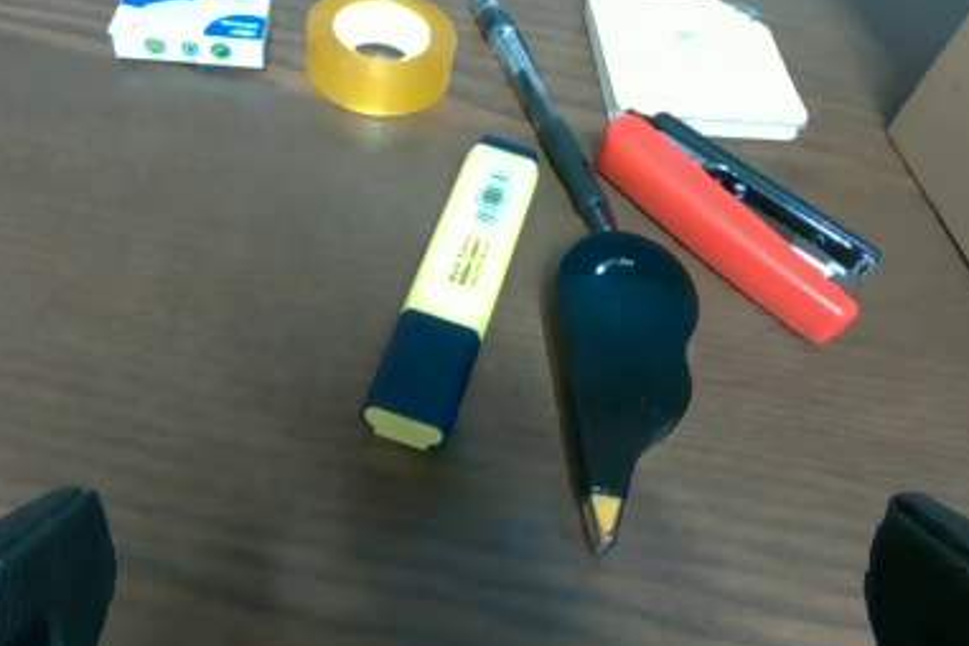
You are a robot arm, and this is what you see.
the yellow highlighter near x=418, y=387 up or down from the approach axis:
down
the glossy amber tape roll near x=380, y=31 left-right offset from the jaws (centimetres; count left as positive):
3.9
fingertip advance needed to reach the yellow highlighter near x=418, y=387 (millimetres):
109
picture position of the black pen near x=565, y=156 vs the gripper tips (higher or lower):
higher
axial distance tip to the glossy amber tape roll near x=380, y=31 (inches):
9.6
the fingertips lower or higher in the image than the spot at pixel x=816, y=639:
higher
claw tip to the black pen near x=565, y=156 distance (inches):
8.4
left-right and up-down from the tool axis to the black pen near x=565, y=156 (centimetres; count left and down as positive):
[-2.9, 2.9]
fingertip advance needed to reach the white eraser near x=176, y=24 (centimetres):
22.7
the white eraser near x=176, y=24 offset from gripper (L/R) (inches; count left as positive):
4.3
